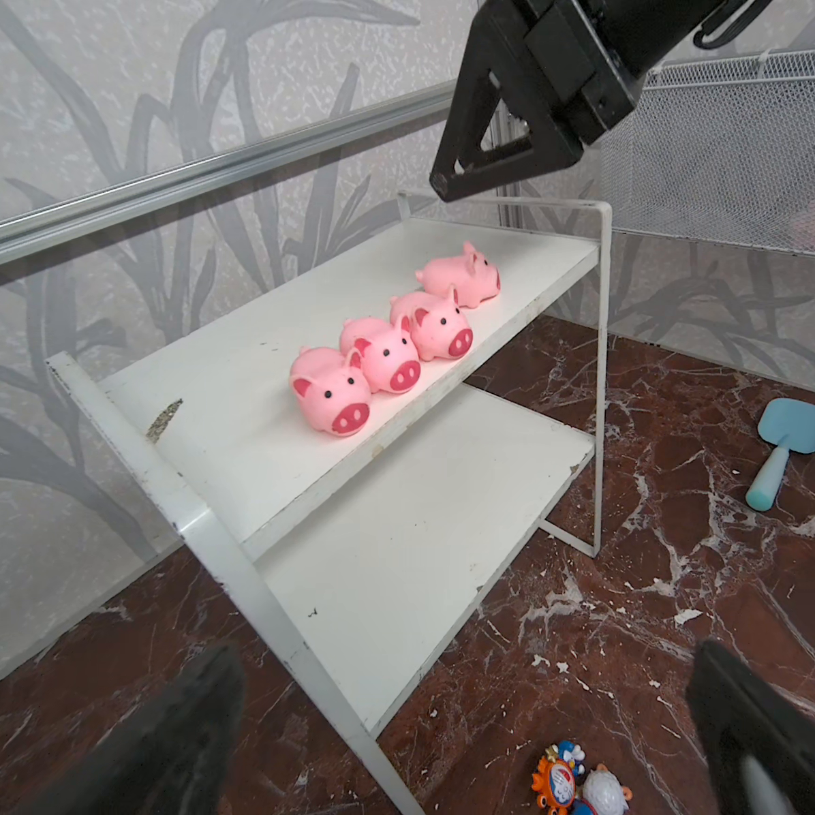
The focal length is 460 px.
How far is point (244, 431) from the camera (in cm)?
22.3
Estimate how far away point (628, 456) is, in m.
0.618
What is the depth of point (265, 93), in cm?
57.8
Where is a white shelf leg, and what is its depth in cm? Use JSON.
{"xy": [180, 503], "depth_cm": 15.5}
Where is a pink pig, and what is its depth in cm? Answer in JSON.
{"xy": [330, 384], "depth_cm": 19.7}
